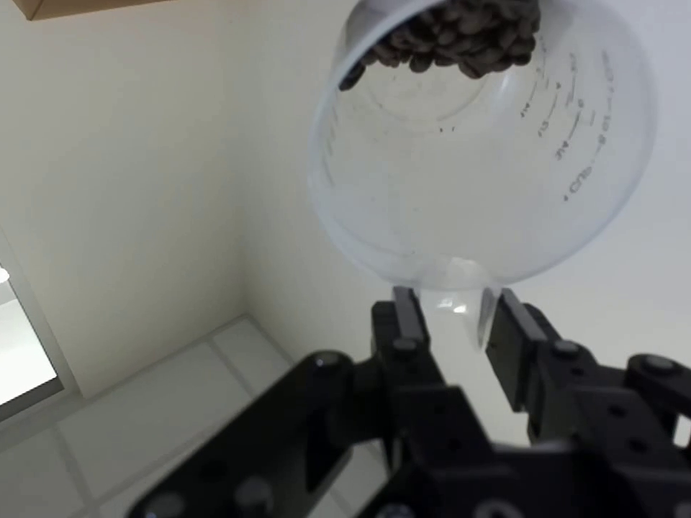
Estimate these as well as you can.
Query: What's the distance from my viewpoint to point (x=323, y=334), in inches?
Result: 46.4 in
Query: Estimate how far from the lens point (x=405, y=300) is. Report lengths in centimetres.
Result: 15.7 cm
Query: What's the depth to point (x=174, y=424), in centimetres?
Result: 135.8 cm
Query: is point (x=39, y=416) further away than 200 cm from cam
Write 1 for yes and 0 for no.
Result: 0
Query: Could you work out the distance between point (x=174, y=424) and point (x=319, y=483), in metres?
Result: 1.371 m
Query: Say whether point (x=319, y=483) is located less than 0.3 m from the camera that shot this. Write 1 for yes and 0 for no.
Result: 1
